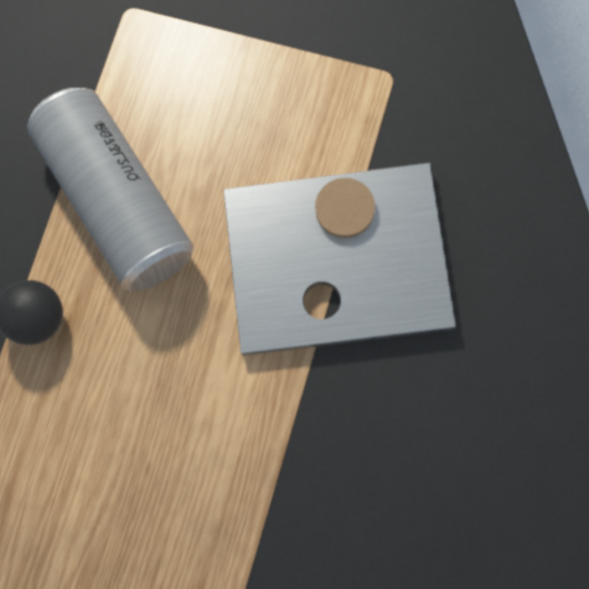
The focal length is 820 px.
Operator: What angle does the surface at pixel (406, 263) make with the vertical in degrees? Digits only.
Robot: 90
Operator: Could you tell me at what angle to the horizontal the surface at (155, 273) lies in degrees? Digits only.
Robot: 90
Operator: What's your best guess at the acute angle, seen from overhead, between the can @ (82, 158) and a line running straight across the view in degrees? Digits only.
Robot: 57
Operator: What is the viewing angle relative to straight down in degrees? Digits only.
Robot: 11
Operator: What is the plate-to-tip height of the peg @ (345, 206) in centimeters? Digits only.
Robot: 0.8
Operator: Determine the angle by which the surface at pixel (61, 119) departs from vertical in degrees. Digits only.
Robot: 87
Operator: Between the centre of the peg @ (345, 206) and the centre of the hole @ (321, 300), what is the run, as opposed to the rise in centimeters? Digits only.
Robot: 6.3
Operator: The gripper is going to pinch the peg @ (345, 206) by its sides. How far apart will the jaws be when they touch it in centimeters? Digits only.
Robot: 4.0
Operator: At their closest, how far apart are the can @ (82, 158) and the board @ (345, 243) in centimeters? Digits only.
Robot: 2.4
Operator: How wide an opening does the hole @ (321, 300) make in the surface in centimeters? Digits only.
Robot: 2.5
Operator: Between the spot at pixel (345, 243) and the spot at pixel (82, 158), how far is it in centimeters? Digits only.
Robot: 17.8
